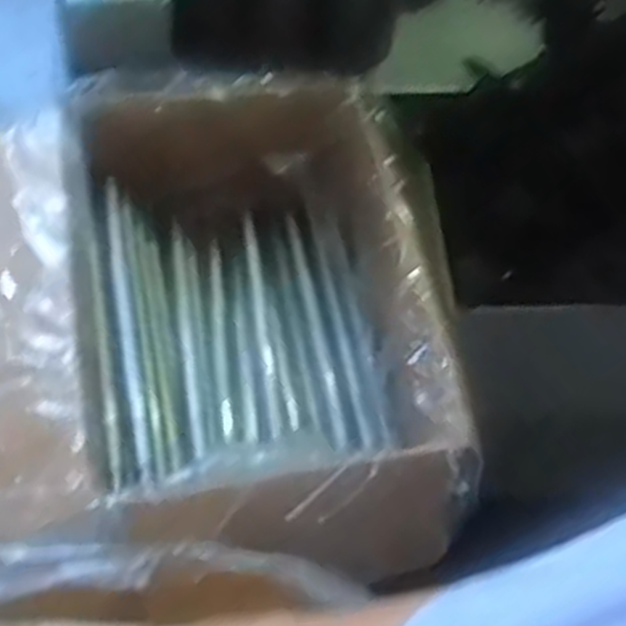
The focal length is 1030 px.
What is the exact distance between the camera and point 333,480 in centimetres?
53.0

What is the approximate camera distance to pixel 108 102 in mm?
651

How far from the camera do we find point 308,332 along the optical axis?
704 millimetres

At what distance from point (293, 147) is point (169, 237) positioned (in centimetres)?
10.7

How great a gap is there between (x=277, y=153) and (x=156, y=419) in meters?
0.198

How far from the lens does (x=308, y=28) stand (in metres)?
0.705

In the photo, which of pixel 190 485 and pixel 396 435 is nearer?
pixel 190 485

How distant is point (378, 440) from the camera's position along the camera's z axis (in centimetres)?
63.8

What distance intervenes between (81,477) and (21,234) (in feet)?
0.553

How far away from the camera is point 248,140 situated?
68.0 centimetres

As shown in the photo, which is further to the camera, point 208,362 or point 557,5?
point 557,5

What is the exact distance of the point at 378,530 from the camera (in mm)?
548

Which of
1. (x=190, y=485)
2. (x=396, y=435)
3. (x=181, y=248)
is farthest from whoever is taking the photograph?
(x=181, y=248)

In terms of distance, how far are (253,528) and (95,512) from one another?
80mm

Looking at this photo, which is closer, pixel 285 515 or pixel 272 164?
pixel 285 515

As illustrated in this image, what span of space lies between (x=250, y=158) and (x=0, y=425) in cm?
25.1

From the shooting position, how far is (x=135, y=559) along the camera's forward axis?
18.81 inches

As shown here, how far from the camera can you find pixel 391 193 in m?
0.649

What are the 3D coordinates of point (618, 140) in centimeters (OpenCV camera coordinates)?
(19.3, -10.9, 68.4)

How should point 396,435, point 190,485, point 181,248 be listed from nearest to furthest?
point 190,485 < point 396,435 < point 181,248

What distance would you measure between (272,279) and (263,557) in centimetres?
26.4

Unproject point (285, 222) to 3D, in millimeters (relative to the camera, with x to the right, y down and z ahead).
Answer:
(-21, -64, 745)

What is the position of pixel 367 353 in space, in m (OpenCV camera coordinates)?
(0.035, 0.027, 0.686)
